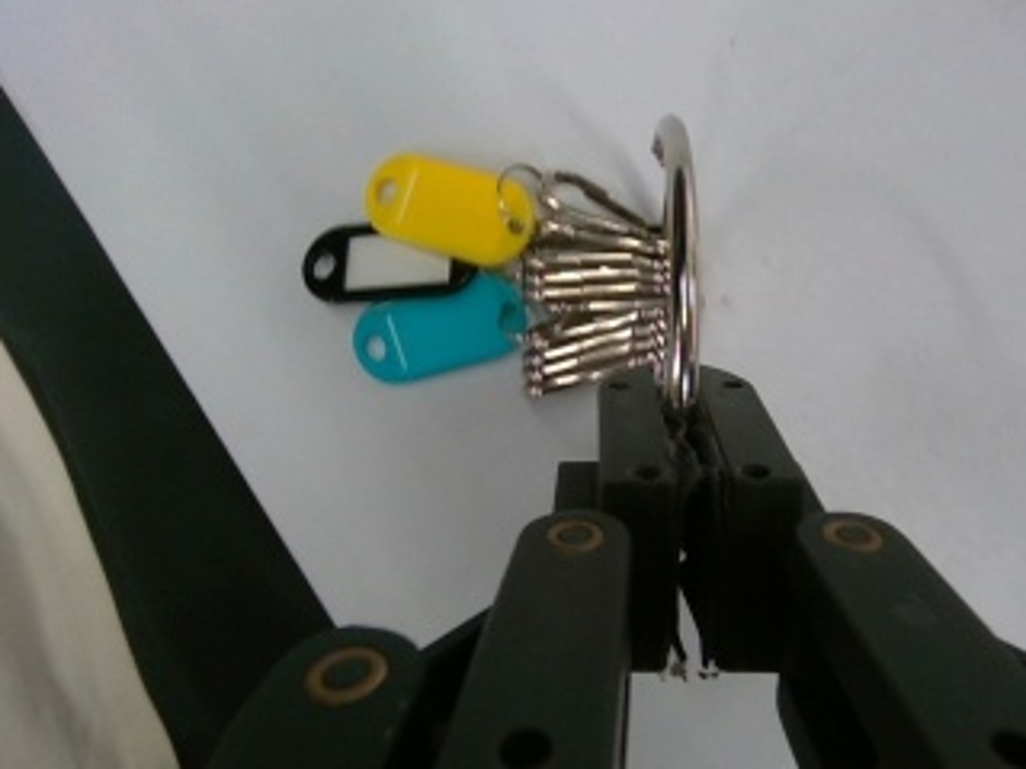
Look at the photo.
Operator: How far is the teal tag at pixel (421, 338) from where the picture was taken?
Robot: 7.1 inches
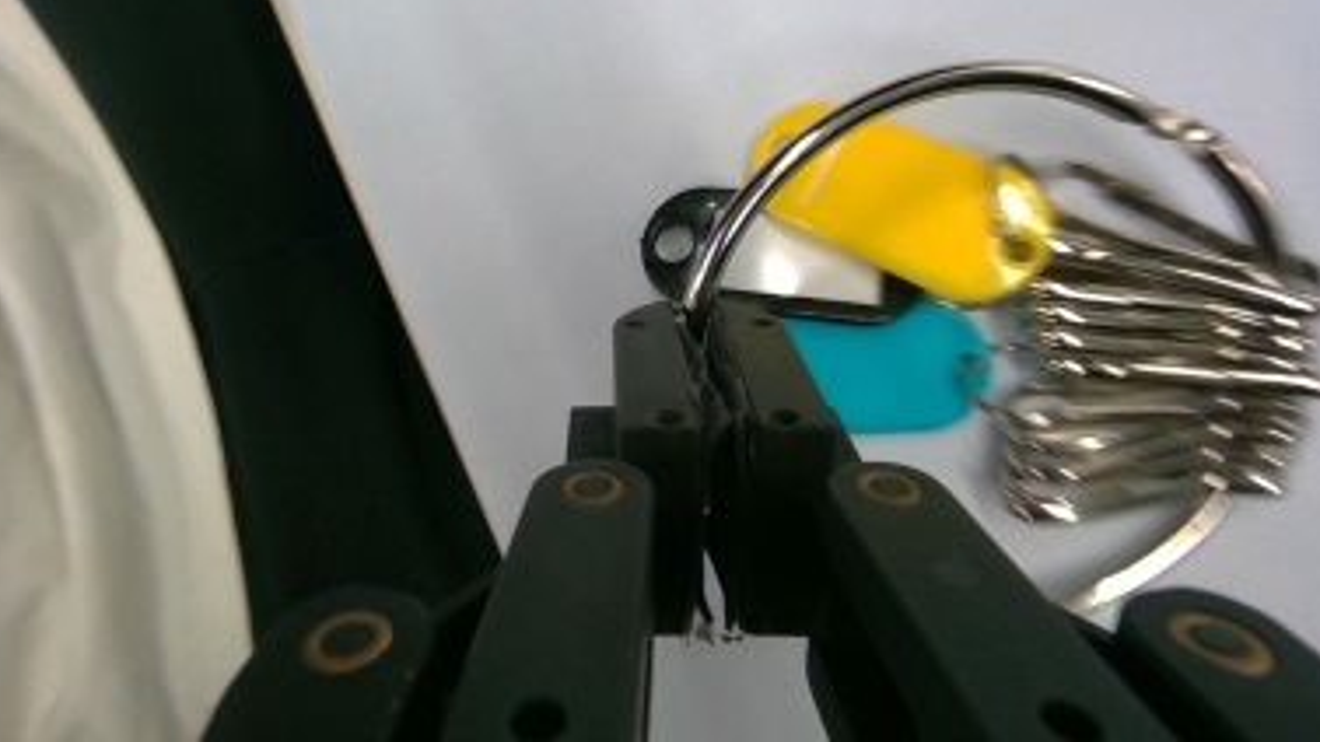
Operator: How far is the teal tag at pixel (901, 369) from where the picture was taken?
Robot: 4.9 inches
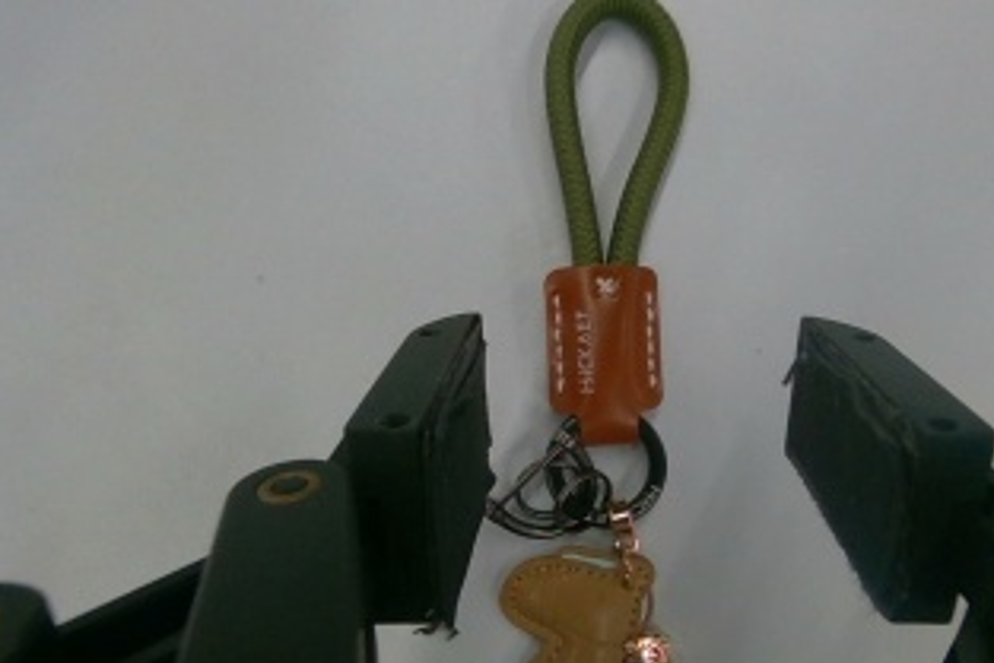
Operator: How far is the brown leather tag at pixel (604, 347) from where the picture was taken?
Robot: 6.0 inches
